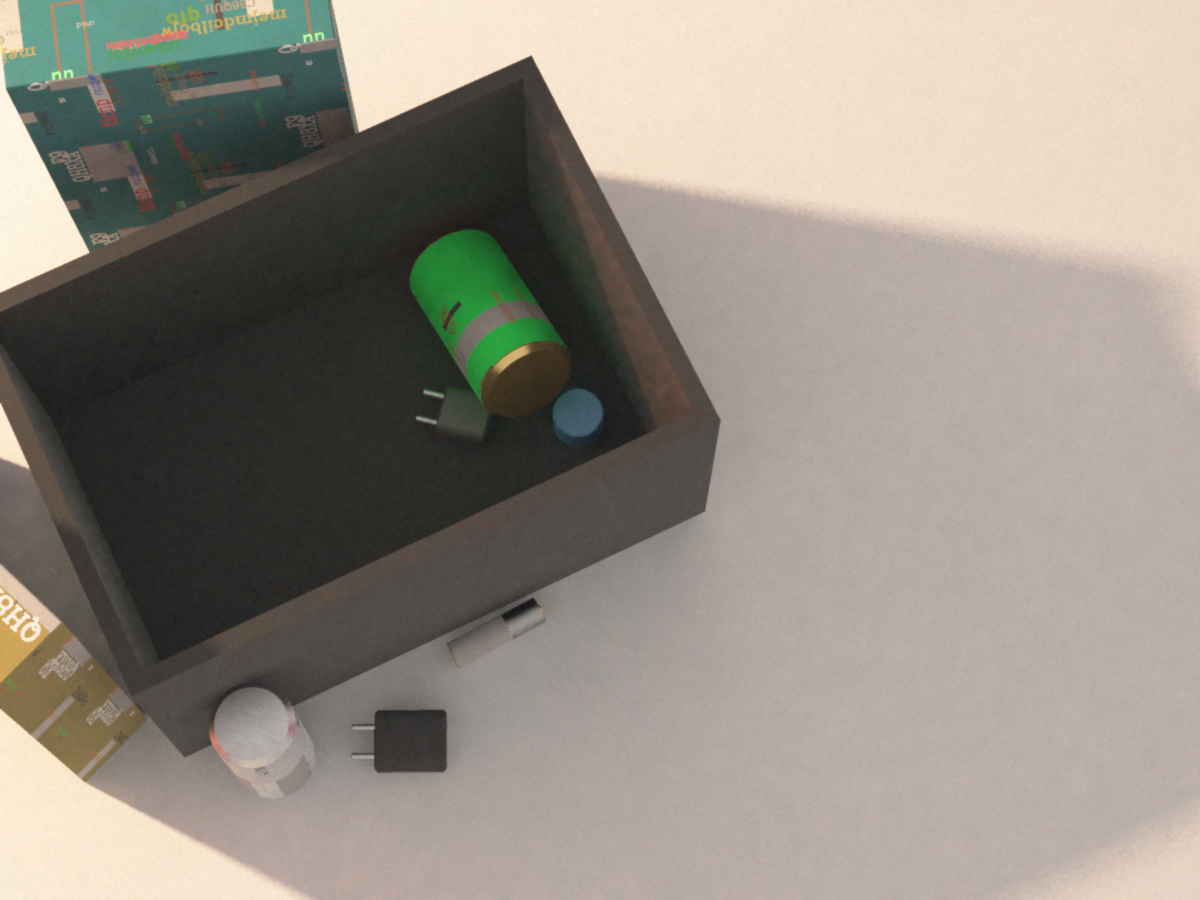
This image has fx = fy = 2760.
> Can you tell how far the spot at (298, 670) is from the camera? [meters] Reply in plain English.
The camera is 1.73 m from the spot at (298, 670).
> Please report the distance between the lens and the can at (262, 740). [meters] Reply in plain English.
I'd say 1.67 m.
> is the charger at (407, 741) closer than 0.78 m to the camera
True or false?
False
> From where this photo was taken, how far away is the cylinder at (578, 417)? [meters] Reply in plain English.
1.84 m or so.
